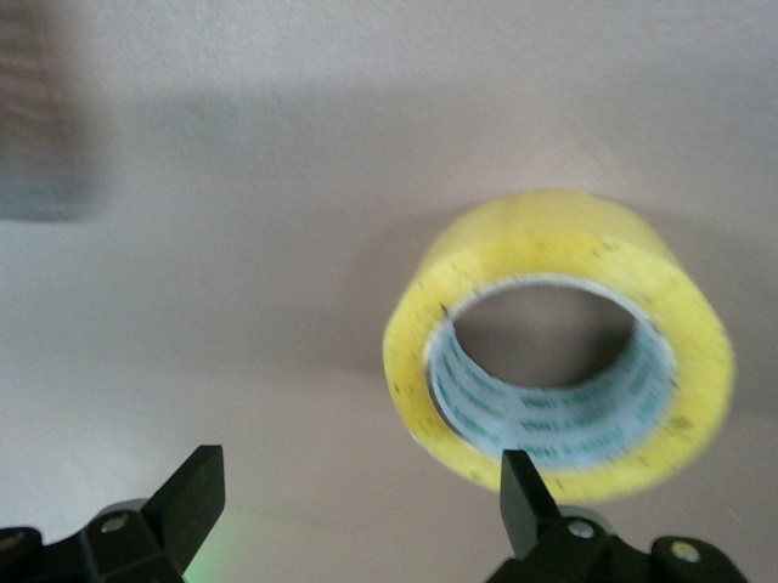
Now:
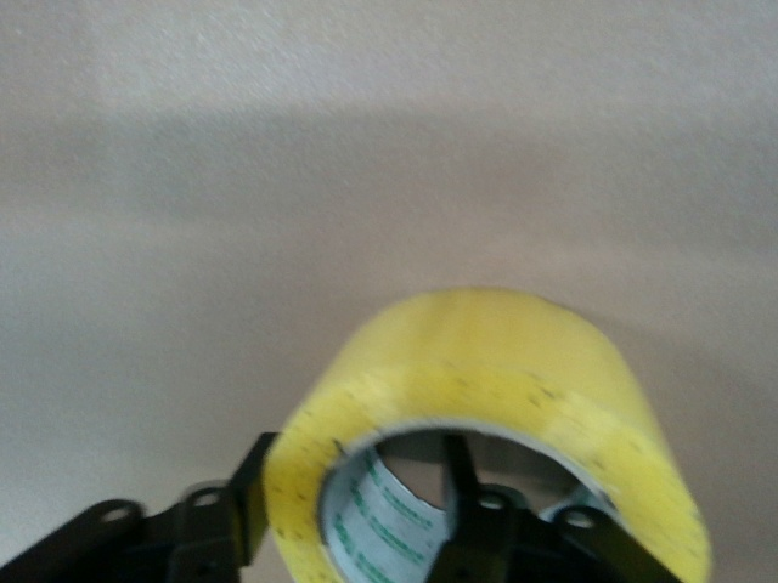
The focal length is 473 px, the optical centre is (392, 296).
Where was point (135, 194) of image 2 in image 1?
[263, 130]
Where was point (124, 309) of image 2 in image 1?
[250, 231]
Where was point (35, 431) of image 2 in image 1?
[168, 346]
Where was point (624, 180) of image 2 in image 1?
[686, 84]
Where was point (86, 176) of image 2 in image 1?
[220, 117]
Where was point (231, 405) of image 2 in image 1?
[342, 307]
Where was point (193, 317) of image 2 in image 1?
[311, 233]
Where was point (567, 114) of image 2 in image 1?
[638, 32]
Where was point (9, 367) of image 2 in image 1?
[147, 291]
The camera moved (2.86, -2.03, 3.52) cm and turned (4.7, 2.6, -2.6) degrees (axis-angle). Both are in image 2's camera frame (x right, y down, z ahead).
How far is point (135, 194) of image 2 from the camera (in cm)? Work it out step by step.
In image 1: (263, 130)
Lens distortion: small
Without the rotation = (263, 130) rotated by (-4.7, -2.6, 2.6) degrees = (250, 165)
Parallax in x = 250 - 135 = 115 px
Pixels from centre = 250 - 392 = -142 px
Depth = (focal length * move right - pixels from centre * move ahead) / parallax = (473 * 2.86 - (-142) * 3.52) / 115 = (1352.78 - (-499.84)) / 115 = 1852.62 / 115 = 16.1 cm
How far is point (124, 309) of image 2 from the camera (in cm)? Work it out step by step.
In image 1: (250, 231)
Lens distortion: small
Without the rotation = (250, 231) rotated by (-4.7, -2.6, 2.6) degrees = (230, 263)
Parallax in x = 230 - 124 = 106 px
Pixels from centre = 230 - 392 = -162 px
Depth = (focal length * move right - pixels from centre * move ahead) / parallax = (473 * 2.86 - (-162) * 3.52) / 106 = (1352.78 - (-570.24)) / 106 = 1923.02 / 106 = 18.1 cm
